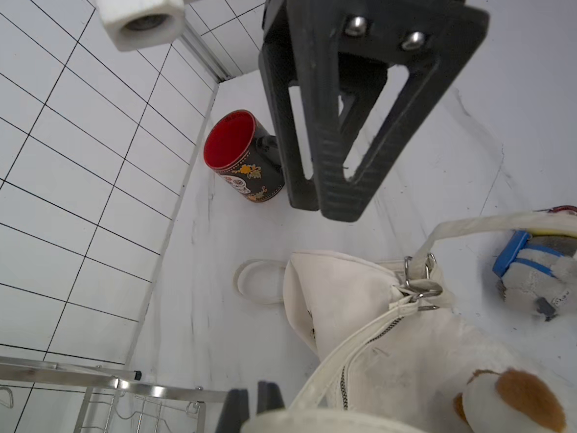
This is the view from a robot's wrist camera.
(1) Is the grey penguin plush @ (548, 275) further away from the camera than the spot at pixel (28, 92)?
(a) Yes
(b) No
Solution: (b)
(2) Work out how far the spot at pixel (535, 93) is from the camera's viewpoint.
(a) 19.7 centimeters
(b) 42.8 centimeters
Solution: (b)
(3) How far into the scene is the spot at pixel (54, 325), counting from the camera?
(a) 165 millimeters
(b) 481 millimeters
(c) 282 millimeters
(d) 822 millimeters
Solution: (b)
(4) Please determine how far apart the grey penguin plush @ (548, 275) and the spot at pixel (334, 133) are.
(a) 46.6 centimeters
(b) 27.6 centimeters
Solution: (b)
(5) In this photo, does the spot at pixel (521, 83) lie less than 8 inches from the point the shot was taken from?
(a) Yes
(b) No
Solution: (b)
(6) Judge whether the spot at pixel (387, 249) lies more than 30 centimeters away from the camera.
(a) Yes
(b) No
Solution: (a)
